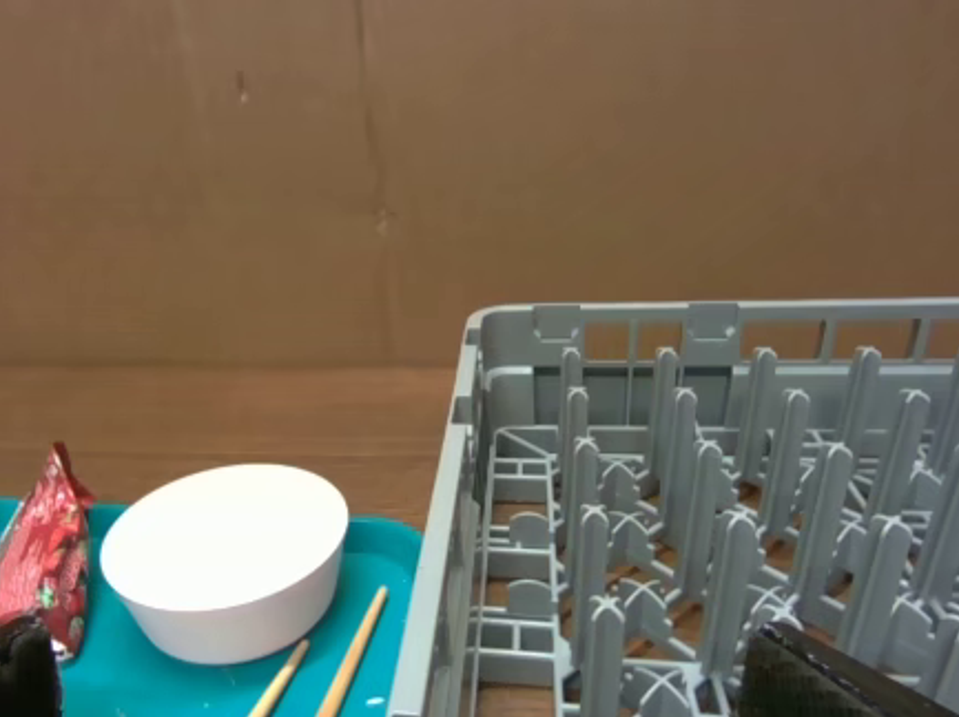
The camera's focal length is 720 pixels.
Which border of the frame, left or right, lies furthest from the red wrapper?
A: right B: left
A
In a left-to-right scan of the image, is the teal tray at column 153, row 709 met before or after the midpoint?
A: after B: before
B
